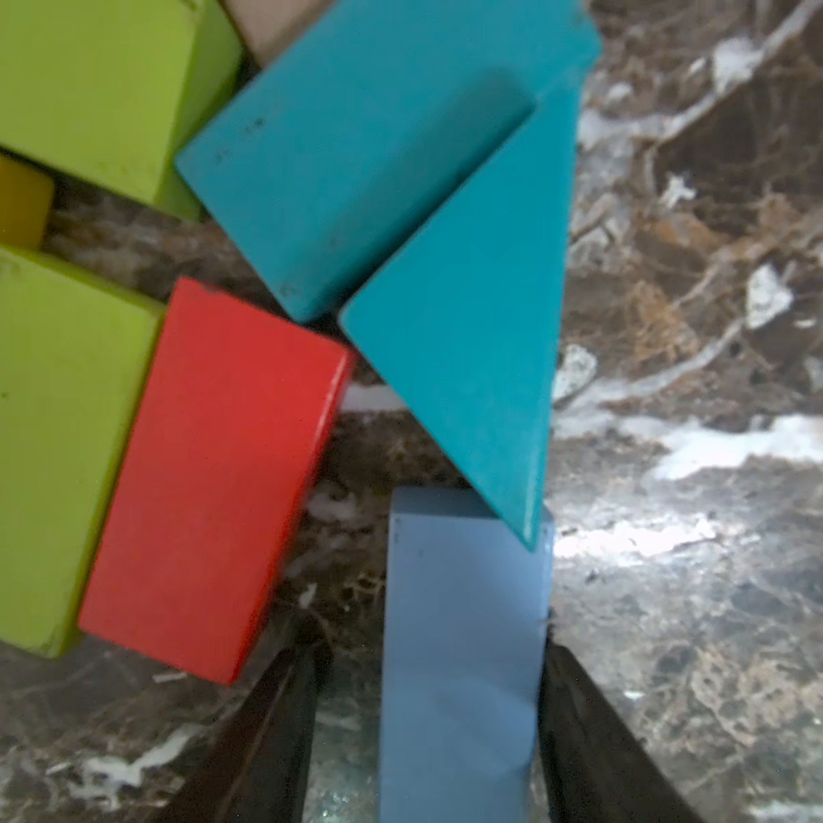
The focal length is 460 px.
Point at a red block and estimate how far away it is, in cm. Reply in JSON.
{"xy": [246, 378], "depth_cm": 7.3}
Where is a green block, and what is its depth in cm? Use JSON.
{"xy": [54, 335], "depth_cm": 7.2}
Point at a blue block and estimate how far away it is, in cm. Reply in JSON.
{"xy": [365, 124], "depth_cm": 6.8}
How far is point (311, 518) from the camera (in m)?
0.09
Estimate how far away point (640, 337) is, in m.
0.09
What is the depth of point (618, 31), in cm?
8.0
